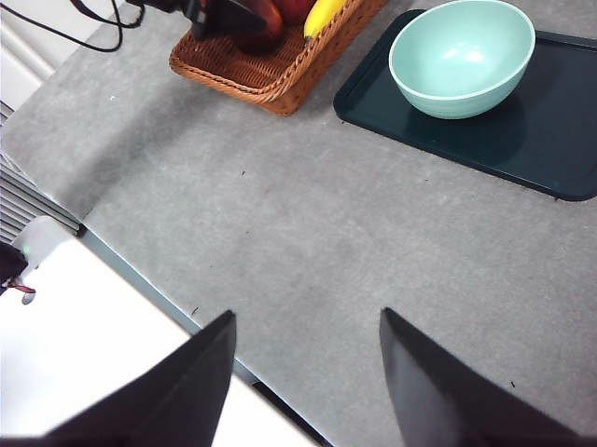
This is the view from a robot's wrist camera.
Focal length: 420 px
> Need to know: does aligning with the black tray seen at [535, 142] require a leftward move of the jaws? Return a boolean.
False
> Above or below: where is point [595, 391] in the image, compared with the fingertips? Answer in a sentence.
In the image, point [595, 391] is below the fingertips.
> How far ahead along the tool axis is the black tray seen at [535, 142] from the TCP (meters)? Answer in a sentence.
The approach-axis offset between the TCP and the black tray seen at [535, 142] is 0.258 m.
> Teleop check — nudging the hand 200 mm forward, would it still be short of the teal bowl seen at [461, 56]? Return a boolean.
True
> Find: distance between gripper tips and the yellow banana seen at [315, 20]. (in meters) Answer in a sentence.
Measured at the fingertips, my distance to the yellow banana seen at [315, 20] is 0.422 m.
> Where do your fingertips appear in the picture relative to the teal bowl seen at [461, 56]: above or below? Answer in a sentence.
The fingertips appear below the teal bowl seen at [461, 56] in the picture.
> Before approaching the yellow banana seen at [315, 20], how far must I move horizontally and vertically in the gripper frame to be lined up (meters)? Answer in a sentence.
The alignment correction needed for the yellow banana seen at [315, 20] in the gripper's own frame is 0.011 m to the right and 0.111 m up.
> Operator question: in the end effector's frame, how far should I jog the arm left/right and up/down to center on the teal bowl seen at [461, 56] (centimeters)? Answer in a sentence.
To line the gripper up with the teal bowl seen at [461, 56] in its own frame, it should move 15.4 cm to the right and 7.4 cm up.
